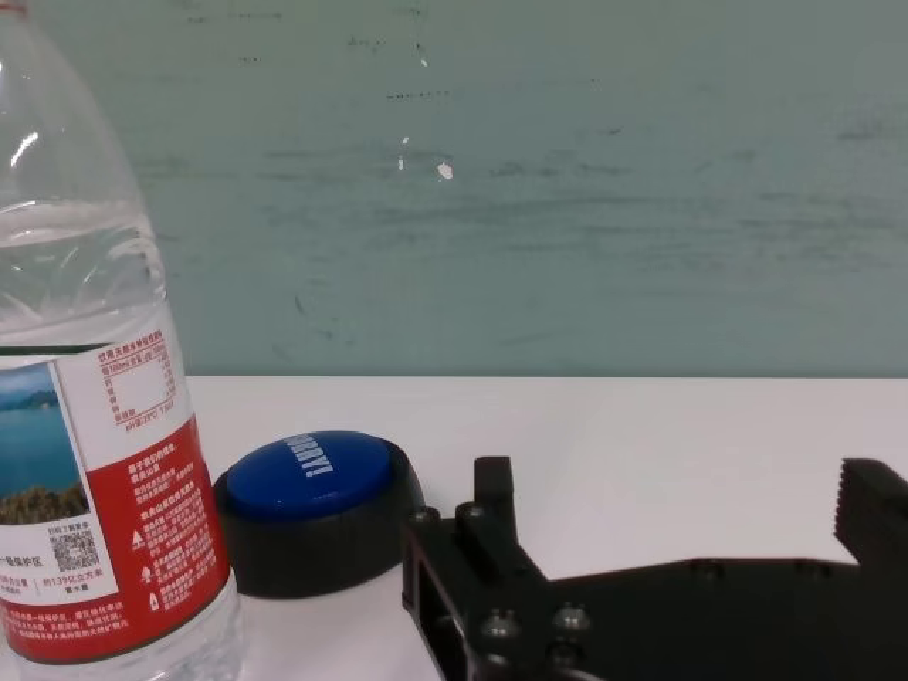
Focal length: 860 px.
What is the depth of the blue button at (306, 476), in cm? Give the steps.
Physical span ≈ 6.2 cm
Edges: (228, 488), (389, 464)
Span in pixels = √((389 - 228)² + (488 - 464)²) = 163 px
Depth = focal length · physical span / span in pixels = 860 · 6.2 / 163 = 32.7 cm
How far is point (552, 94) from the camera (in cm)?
45.4
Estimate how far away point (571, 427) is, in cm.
43.7
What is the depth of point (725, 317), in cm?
47.1
